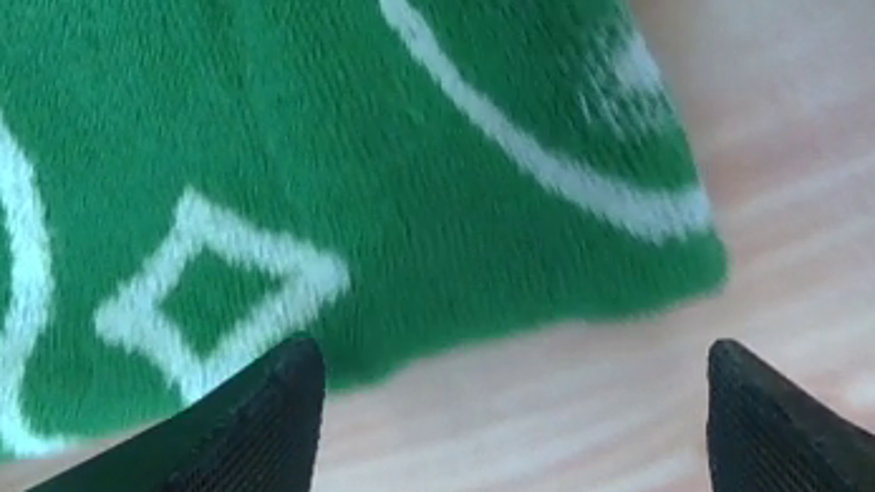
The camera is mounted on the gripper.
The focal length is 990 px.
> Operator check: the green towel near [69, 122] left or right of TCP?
left
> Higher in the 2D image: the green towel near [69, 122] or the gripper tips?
the green towel near [69, 122]
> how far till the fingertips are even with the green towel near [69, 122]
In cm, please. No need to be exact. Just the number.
3
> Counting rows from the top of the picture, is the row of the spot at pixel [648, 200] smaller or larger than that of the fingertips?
smaller
